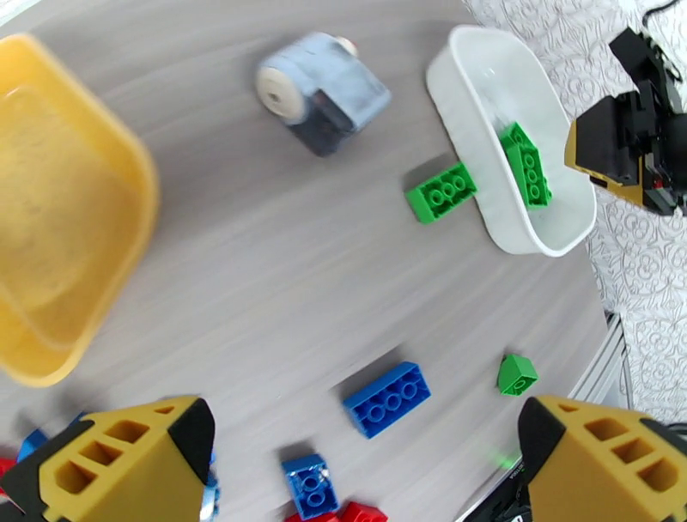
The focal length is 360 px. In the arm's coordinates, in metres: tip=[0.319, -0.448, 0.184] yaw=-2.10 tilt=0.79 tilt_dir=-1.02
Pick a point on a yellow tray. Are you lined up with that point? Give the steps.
Yellow tray: at (80, 197)
Spot straight below the gripper: (253, 364)
Error right in the image: about -0.139 m
Error up in the image: about 0.105 m
Image right, in the arm's axes = (cos(yaw), sin(yaw)) = (cos(-2.10), sin(-2.10)) = (-0.505, -0.863)
Image up, in the arm's axes = (-sin(yaw), cos(yaw)) = (0.863, -0.505)
Move = error right * image right + error up * image up = -0.139 * (-0.505, -0.863) + 0.105 * (0.863, -0.505) = (0.161, 0.067) m
Goal = tip + move = (0.319, -0.448) + (0.161, 0.067) = (0.480, -0.381) m
Distance to move = sqrt(0.161^2 + 0.067^2) = 0.174 m
Lined up (within 0.02 m)? 0.174 >= 0.02, so no
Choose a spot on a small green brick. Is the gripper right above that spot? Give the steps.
Small green brick: at (442, 192)
Spot straight below the gripper: (253, 364)
Error right in the image: about 0.148 m
Error up in the image: about 0.140 m
Image right, in the arm's axes = (cos(yaw), sin(yaw)) = (cos(-2.10), sin(-2.10)) = (-0.505, -0.863)
Image up, in the arm's axes = (-sin(yaw), cos(yaw)) = (0.863, -0.505)
Move = error right * image right + error up * image up = 0.148 * (-0.505, -0.863) + 0.140 * (0.863, -0.505) = (0.046, -0.198) m
Goal = tip + move = (0.319, -0.448) + (0.046, -0.198) = (0.365, -0.646) m
Distance to move = sqrt(0.046^2 + (-0.198)^2) = 0.203 m
Lined up (within 0.02 m)? 0.203 >= 0.02, so no
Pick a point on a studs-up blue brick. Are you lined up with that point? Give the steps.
Studs-up blue brick: at (397, 392)
Spot straight below the gripper: (253, 364)
Error right in the image: about 0.106 m
Error up in the image: about -0.023 m
Image right, in the arm's axes = (cos(yaw), sin(yaw)) = (cos(-2.10), sin(-2.10)) = (-0.505, -0.863)
Image up, in the arm's axes = (-sin(yaw), cos(yaw)) = (0.863, -0.505)
Move = error right * image right + error up * image up = 0.106 * (-0.505, -0.863) + (-0.023) * (0.863, -0.505) = (-0.073, -0.080) m
Goal = tip + move = (0.319, -0.448) + (-0.073, -0.080) = (0.246, -0.528) m
Distance to move = sqrt((-0.073)^2 + (-0.080)^2) = 0.108 m
Lined up (within 0.02 m)? 0.108 >= 0.02, so no
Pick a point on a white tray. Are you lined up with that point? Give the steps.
White tray: at (488, 82)
Spot straight below the gripper: (253, 364)
Error right in the image: about 0.251 m
Error up in the image: about 0.312 m
Image right, in the arm's axes = (cos(yaw), sin(yaw)) = (cos(-2.10), sin(-2.10)) = (-0.505, -0.863)
Image up, in the arm's axes = (-sin(yaw), cos(yaw)) = (0.863, -0.505)
Move = error right * image right + error up * image up = 0.251 * (-0.505, -0.863) + 0.312 * (0.863, -0.505) = (0.143, -0.374) m
Goal = tip + move = (0.319, -0.448) + (0.143, -0.374) = (0.462, -0.822) m
Distance to move = sqrt(0.143^2 + (-0.374)^2) = 0.400 m
Lined up (within 0.02 m)? 0.400 >= 0.02, so no
